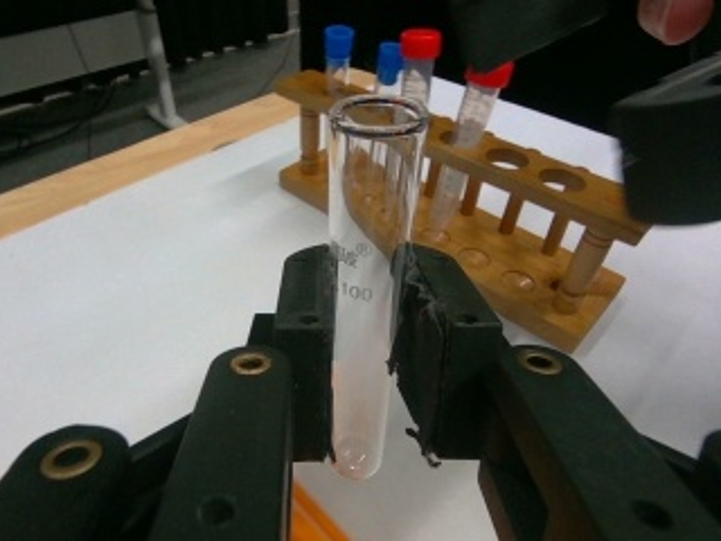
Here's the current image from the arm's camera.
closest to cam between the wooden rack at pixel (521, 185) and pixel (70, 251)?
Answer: The wooden rack at pixel (521, 185).
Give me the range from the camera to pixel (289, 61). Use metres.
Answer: Approx. 2.289 metres.
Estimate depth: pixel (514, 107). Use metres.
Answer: Approx. 0.515 metres.
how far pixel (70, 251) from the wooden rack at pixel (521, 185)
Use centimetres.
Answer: Approx. 28.6 centimetres.
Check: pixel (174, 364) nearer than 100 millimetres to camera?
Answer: Nope.
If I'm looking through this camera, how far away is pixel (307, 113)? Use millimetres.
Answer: Approx. 341 millimetres.
